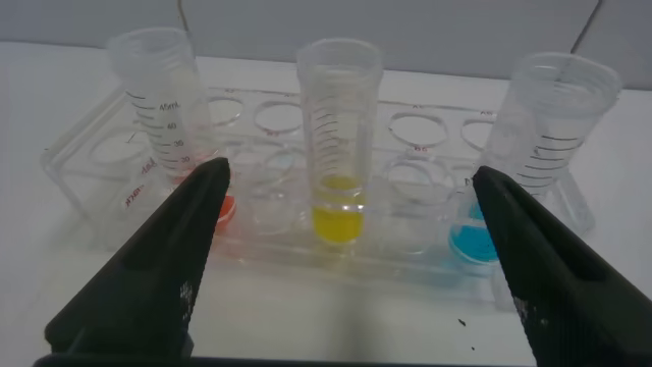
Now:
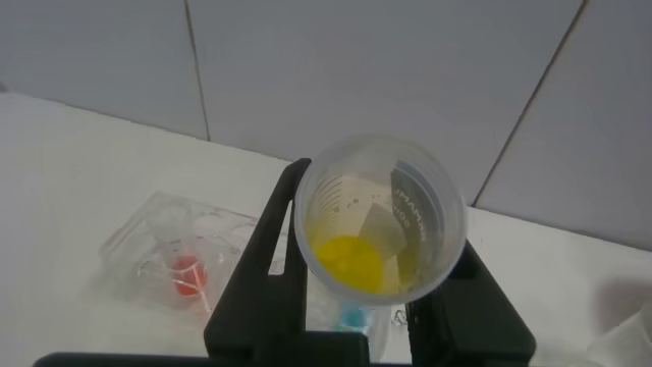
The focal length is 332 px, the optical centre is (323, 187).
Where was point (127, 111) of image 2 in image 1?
[78, 31]
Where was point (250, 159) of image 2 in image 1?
[253, 68]
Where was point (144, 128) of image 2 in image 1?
[105, 53]
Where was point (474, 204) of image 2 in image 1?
[557, 80]
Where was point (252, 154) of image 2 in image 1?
[254, 62]
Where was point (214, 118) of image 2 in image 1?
[197, 17]
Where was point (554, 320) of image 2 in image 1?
out of view
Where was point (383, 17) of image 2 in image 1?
out of view
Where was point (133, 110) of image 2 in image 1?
[86, 28]
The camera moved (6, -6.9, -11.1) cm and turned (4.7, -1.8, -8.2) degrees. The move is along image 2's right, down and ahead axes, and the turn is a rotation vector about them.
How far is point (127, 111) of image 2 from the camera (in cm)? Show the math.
Same point in image 1: (78, 31)
Lens distortion: small
Without the rotation = (78, 31) rotated by (-4.7, 1.8, 8.2) degrees = (124, 36)
Disparity in y = 36 - 111 = -75 px
Pixels from centre = 36 - 187 = -151 px
Depth = (focal length * move down - pixels from centre * move ahead) / disparity = (332 * (-6.9) - (-151) * (-11.1)) / (-75) = (-2290.8 - 1676.1) / (-75) = -3966.9 / (-75) = 52.9 cm
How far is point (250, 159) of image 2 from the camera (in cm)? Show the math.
Same point in image 1: (253, 68)
Lens distortion: small
Without the rotation = (253, 68) rotated by (-4.7, 1.8, 8.2) degrees = (281, 91)
Disparity in y = 91 - 159 = -68 px
Pixels from centre = 91 - 187 = -96 px
Depth = (focal length * move down - pixels from centre * move ahead) / disparity = (332 * (-6.9) - (-96) * (-11.1)) / (-68) = (-2290.8 - 1065.6) / (-68) = -3356.4 / (-68) = 49.4 cm
